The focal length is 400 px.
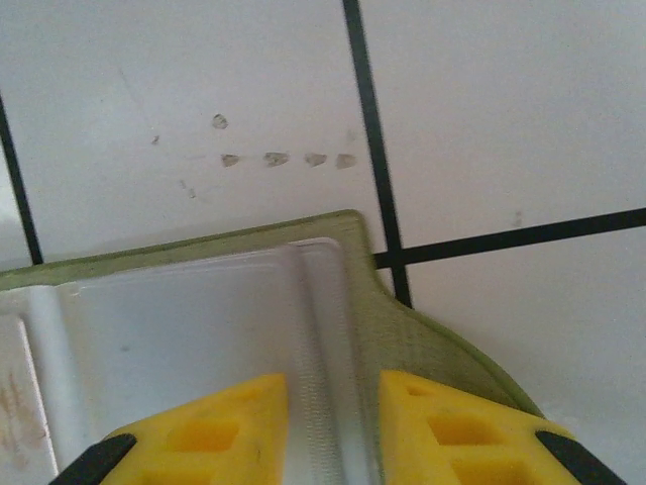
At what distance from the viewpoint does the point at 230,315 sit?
10.5 cm

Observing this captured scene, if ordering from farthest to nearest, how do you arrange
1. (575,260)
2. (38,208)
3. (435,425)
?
1. (38,208)
2. (575,260)
3. (435,425)

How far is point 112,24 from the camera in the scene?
10.2 centimetres

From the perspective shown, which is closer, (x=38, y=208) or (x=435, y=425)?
(x=435, y=425)

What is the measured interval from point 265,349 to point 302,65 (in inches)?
2.79

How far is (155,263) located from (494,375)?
3.56 inches

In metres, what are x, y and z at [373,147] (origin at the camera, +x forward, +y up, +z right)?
(0.095, 0.024, 0.012)

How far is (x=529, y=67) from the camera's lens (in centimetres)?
8.8

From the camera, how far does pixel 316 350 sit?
9.9 cm

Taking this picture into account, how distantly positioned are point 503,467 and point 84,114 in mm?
122

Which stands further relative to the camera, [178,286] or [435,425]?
[178,286]

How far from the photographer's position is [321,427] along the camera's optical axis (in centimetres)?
9.9

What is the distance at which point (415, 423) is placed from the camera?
0.066 metres

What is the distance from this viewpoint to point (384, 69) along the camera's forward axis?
9.3 centimetres

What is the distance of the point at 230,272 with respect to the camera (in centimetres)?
10.3

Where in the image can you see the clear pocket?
(323, 333)

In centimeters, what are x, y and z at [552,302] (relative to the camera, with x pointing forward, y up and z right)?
(9.3, -1.3, 5.4)

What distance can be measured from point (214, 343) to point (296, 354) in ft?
0.076
